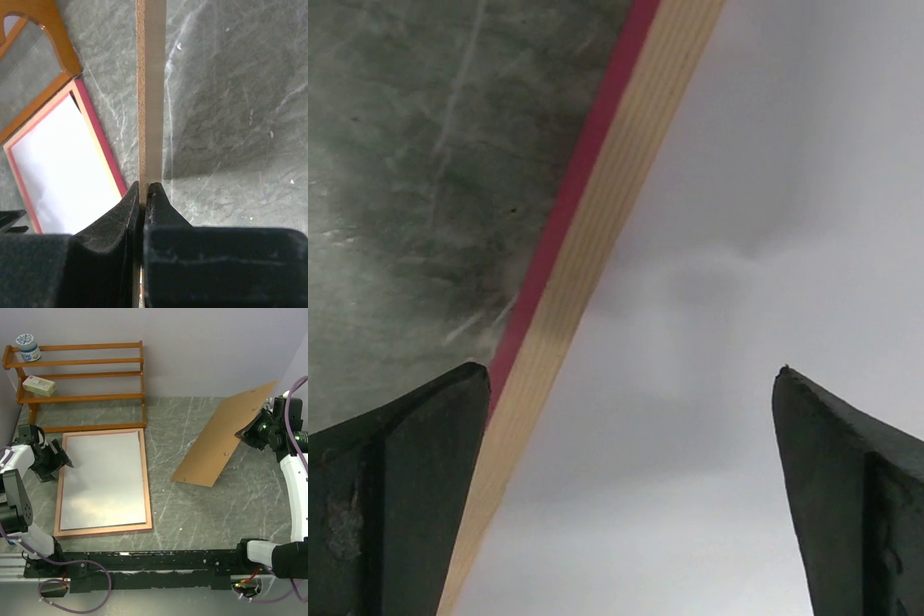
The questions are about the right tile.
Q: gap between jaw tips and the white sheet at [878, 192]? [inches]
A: Looks like 4.5in.
